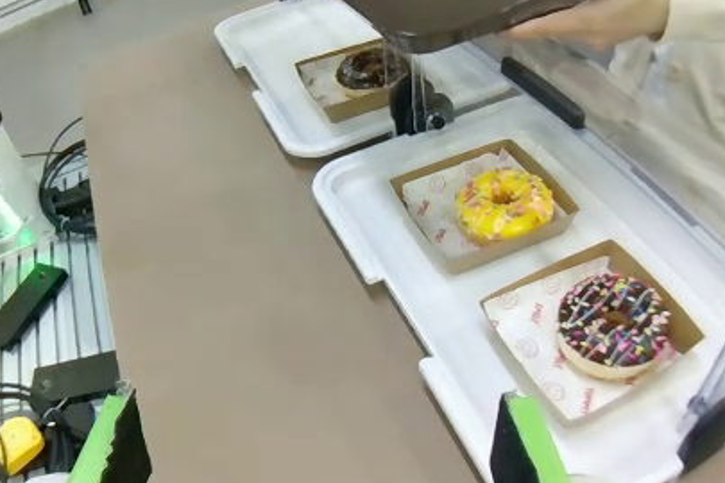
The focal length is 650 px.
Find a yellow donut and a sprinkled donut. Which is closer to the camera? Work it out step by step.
Yellow donut: at (505, 203), depth ~ 59.2 cm
Sprinkled donut: at (613, 315), depth ~ 46.0 cm
Depths: 46.0 < 59.2
Answer: sprinkled donut
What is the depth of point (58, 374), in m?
0.767
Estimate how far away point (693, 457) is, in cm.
37.1
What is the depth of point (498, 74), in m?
0.768
